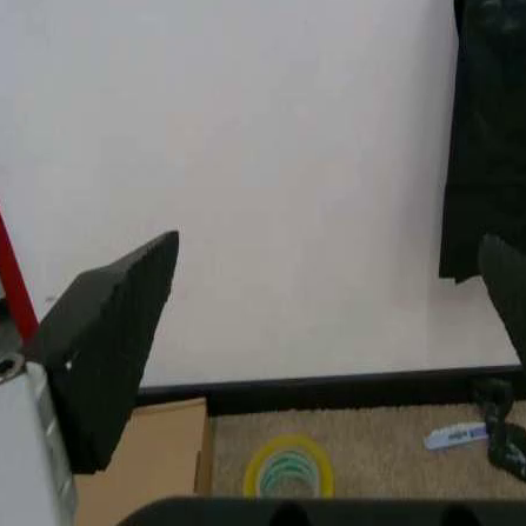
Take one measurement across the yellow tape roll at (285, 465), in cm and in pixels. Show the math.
Actual span ≈ 11.4 cm
Edge pixels: (249, 465), (330, 466)
Span in pixels = sqrt((330 - 249)^2 + (466 - 465)^2) = 81 px
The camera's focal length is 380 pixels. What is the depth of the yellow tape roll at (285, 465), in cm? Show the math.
Depth = focal length * actual span / span in pixels = 380 * 11.4 / 81 = 53.5 cm
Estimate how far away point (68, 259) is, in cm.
55.7
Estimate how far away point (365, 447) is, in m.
0.593
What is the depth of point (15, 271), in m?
0.597
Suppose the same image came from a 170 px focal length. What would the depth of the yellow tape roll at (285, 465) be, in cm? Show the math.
Depth = focal length * actual span / span in pixels = 170 * 11.4 / 81 = 23.9 cm
